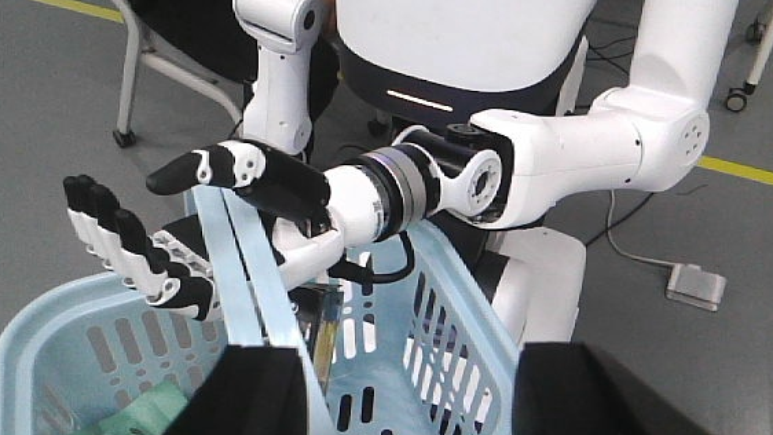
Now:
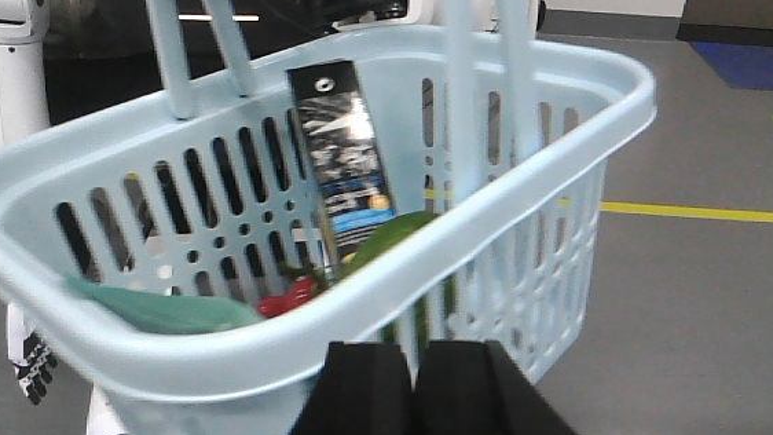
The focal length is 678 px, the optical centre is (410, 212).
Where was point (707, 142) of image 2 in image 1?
out of view
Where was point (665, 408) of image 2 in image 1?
out of view
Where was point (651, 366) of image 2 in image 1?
out of view
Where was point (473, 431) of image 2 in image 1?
on the gripper
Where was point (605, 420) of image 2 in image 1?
[746, 431]
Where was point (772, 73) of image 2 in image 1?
out of view
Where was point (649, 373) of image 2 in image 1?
out of view
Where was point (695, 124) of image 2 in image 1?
out of view
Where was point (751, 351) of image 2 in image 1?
out of view
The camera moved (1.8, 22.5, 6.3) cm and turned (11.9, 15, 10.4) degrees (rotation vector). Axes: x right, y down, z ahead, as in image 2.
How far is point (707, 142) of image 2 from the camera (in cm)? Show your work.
Same point in image 1: out of view, so can't triangulate
Depth ≈ 248.5 cm
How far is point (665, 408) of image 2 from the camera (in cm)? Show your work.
Same point in image 1: out of view, so can't triangulate
Depth ≈ 137.6 cm
